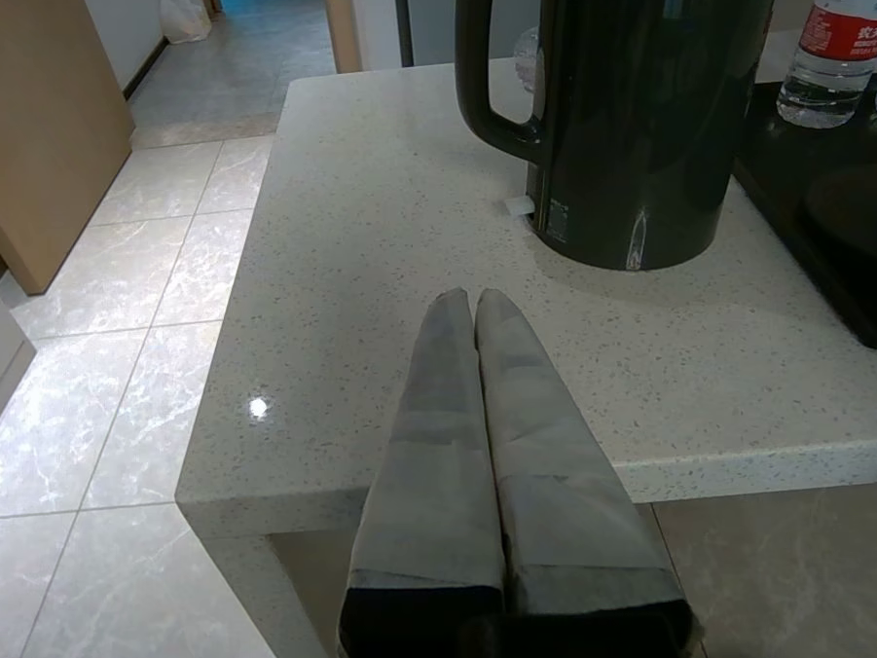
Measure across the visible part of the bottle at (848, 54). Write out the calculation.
Physical size ≈ 6.3 cm
Edges: (802, 34), (875, 66)
Size in the image = √((875 - 802)² + (66 - 34)²) = 80 px
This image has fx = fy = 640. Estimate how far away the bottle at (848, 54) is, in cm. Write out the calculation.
Depth = focal length × physical size / size in the image = 640 × 6.3 / 80 = 50.4 cm
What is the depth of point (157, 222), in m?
2.26
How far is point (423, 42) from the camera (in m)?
1.84
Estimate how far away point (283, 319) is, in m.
0.43
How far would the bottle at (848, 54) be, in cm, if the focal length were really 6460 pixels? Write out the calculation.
Depth = focal length × physical size / size in the image = 6460 × 6.3 / 80 = 508.7 cm
